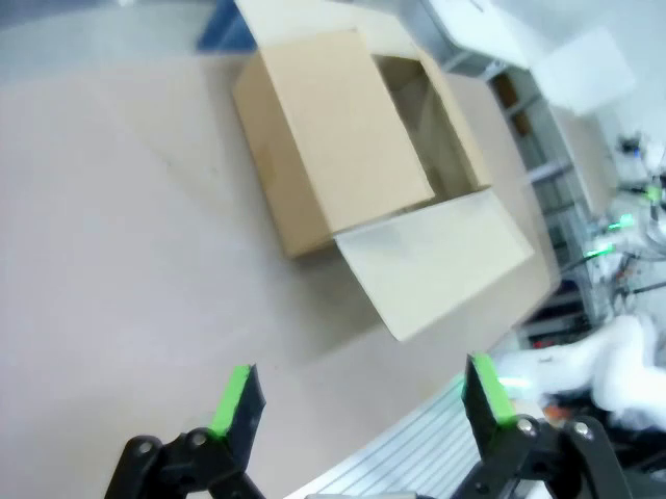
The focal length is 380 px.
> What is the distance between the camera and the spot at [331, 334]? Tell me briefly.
Along the camera's viewing axis, the spot at [331, 334] is 48.6 cm out.
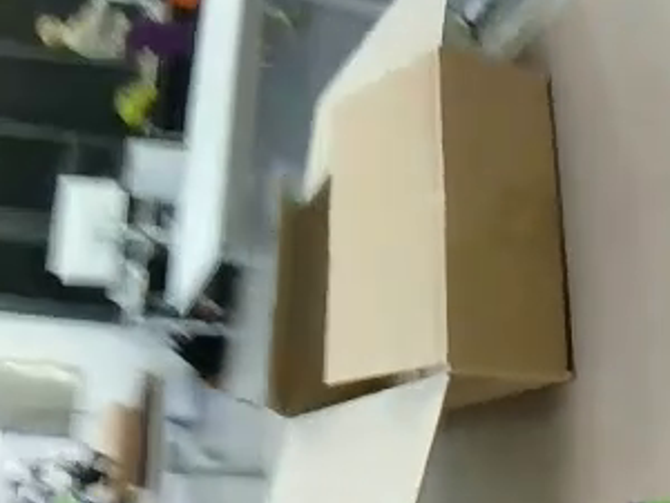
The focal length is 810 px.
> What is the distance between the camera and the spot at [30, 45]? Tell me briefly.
Along the camera's viewing axis, the spot at [30, 45] is 532.6 cm out.
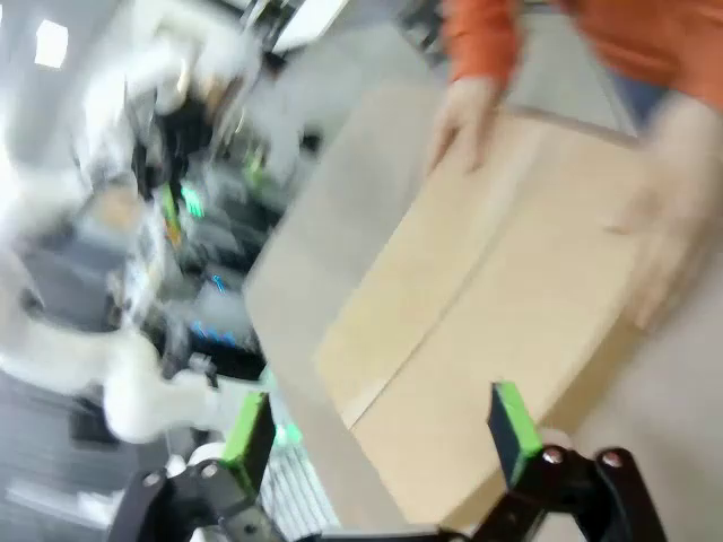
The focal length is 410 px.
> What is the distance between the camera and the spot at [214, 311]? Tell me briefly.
Along the camera's viewing axis, the spot at [214, 311] is 229.7 cm out.
